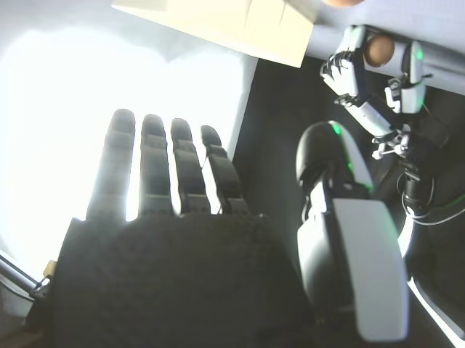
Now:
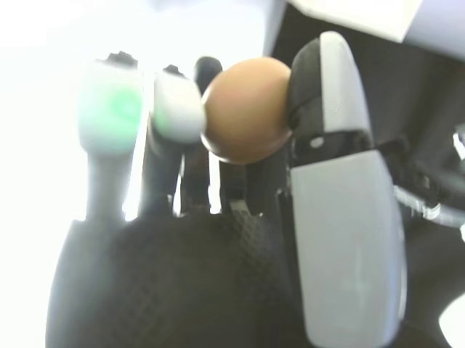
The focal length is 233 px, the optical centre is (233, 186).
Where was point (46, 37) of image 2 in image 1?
[93, 73]
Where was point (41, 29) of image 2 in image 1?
[91, 68]
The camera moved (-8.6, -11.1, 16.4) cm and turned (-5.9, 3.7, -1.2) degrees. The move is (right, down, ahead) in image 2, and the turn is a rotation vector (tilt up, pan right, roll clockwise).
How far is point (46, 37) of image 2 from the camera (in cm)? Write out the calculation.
Match in image 1: (93, 73)
Lens distortion: too large to triangulate
Depth by eye ~ 31.6 cm
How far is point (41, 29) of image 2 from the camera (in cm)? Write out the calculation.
Match in image 1: (91, 68)
Lens distortion: too large to triangulate
Depth by eye ~ 30.8 cm
